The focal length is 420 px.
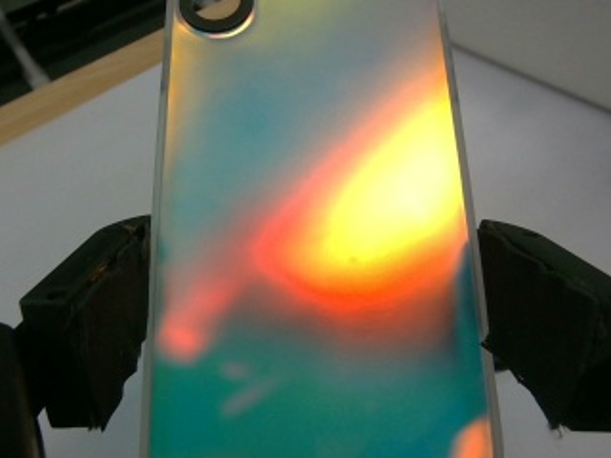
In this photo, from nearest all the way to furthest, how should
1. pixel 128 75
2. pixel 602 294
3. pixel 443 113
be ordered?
pixel 602 294
pixel 443 113
pixel 128 75

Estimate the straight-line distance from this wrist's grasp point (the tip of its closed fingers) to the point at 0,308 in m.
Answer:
0.229

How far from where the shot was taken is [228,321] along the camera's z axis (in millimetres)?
77

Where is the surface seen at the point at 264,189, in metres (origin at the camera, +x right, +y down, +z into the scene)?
(-0.008, -0.008, 0.081)

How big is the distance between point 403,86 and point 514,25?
0.966ft

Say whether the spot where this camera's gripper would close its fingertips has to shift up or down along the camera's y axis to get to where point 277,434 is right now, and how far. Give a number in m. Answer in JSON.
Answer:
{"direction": "down", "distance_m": 0.031}

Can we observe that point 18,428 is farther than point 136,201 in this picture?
No

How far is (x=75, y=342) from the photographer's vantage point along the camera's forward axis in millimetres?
64

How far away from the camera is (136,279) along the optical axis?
3.21 inches

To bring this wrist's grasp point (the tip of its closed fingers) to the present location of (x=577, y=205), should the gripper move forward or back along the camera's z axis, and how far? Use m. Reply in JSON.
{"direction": "forward", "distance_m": 0.153}

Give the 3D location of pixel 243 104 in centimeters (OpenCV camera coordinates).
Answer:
(-1.3, -2.6, 8.5)

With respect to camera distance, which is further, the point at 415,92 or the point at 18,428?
the point at 415,92

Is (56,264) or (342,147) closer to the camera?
(342,147)

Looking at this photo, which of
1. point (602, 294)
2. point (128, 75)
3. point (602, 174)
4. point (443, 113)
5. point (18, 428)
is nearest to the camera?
point (18, 428)

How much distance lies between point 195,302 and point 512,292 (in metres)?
0.059

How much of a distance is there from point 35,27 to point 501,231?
2.257 metres

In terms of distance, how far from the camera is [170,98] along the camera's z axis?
84mm

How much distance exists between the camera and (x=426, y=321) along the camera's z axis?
0.082m

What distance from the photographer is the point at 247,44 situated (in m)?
0.088

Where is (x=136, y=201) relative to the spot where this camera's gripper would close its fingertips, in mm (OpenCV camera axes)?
(-121, -27, 172)

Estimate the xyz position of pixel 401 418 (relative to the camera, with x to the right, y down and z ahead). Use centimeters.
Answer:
(1.8, 3.6, 7.9)

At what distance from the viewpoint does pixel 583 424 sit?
0.075m

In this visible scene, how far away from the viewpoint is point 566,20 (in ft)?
0.960

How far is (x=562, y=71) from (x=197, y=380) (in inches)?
13.72

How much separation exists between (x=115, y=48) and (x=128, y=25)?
0.567 feet

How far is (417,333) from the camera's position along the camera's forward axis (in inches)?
3.22

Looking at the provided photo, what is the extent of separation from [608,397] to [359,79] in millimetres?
73
